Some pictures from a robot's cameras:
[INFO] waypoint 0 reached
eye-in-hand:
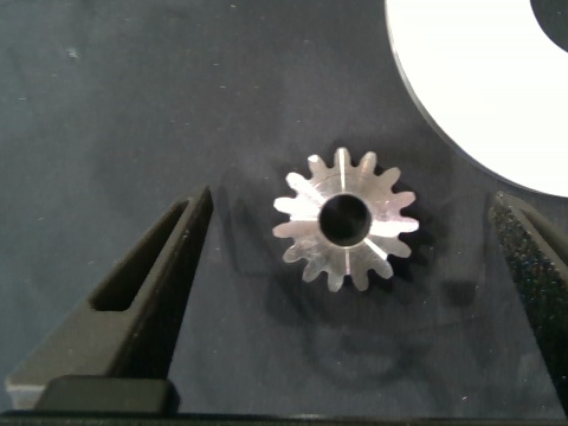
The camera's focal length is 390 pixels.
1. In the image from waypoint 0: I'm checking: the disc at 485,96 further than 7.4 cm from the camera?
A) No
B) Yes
B) Yes
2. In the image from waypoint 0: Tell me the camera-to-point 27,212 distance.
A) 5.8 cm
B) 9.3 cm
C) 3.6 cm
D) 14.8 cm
D) 14.8 cm
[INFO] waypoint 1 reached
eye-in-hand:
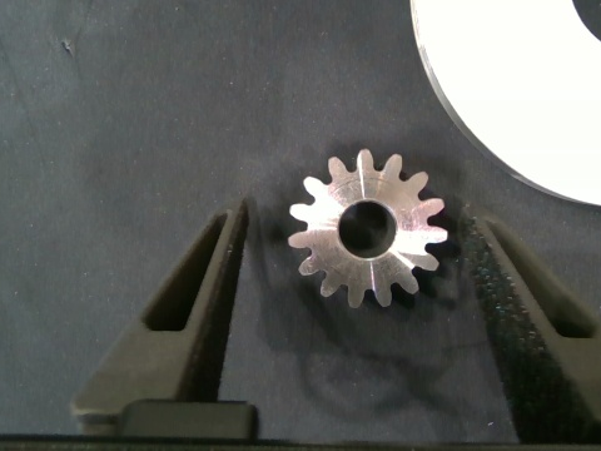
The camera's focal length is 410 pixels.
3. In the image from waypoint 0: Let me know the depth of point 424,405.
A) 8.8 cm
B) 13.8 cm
B) 13.8 cm
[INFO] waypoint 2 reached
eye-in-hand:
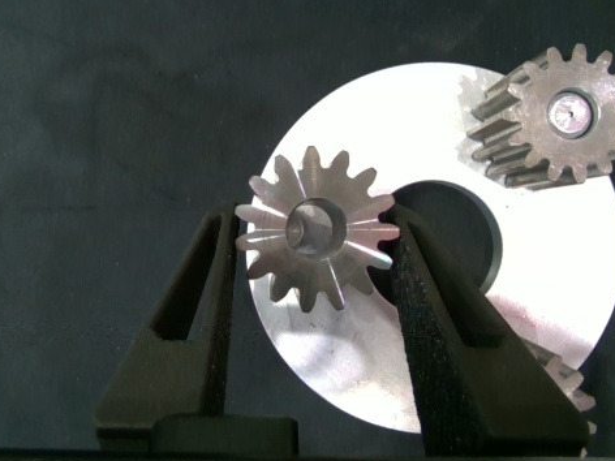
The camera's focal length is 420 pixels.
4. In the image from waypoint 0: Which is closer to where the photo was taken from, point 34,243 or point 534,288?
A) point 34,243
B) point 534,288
B) point 534,288
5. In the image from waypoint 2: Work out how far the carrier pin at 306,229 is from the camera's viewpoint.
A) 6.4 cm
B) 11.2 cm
B) 11.2 cm
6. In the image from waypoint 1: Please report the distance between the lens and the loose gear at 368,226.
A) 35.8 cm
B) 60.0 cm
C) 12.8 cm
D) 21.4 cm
C) 12.8 cm
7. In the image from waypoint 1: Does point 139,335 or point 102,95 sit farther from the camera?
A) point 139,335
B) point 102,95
B) point 102,95
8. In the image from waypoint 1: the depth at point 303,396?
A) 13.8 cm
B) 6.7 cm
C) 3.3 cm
A) 13.8 cm
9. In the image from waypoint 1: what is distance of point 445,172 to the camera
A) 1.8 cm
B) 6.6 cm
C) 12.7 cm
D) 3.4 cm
C) 12.7 cm
